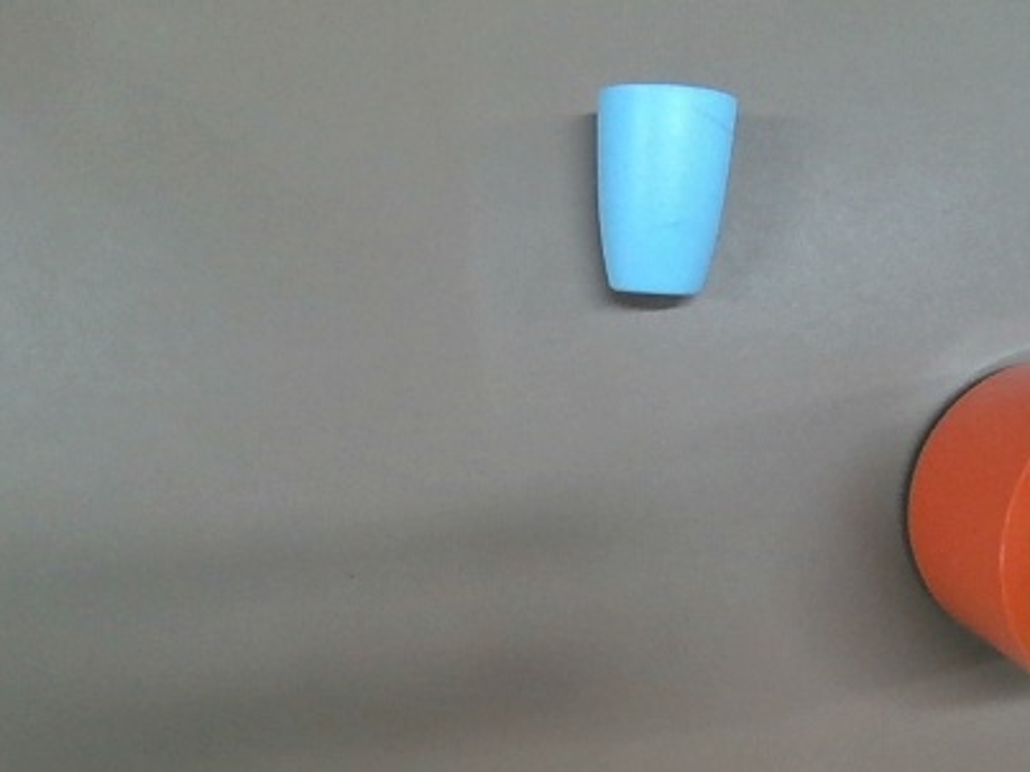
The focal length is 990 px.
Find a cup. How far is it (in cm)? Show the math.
Pixel: (663, 134)
Endpoints: (668, 85), (668, 295)
Size in the image = 295 - 85 = 210 px
Actual size ≈ 10.8 cm
Distance = focal length * actual size / size in the image = 990 * 10.8 / 210 = 50.9 cm
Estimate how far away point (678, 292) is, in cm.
55.7
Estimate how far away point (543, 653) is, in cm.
64.0
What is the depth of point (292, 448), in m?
0.613
